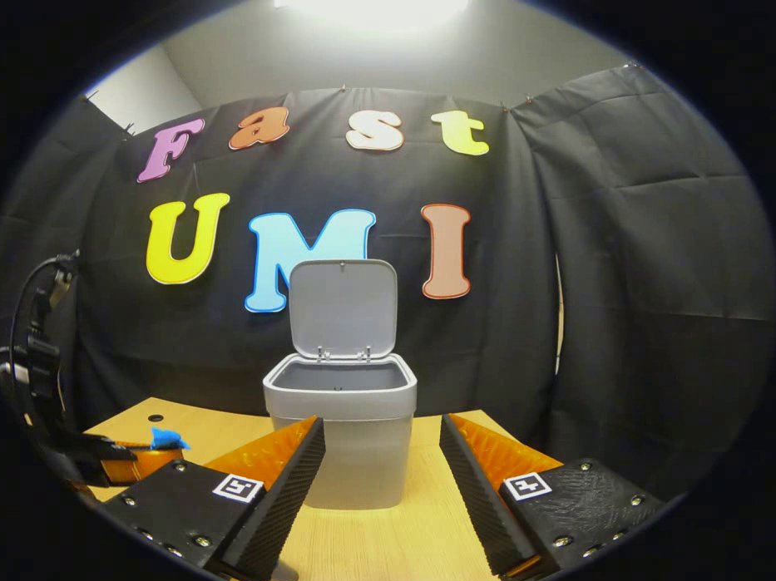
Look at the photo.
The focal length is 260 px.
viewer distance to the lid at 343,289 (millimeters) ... 455
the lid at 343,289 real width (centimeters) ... 19.1
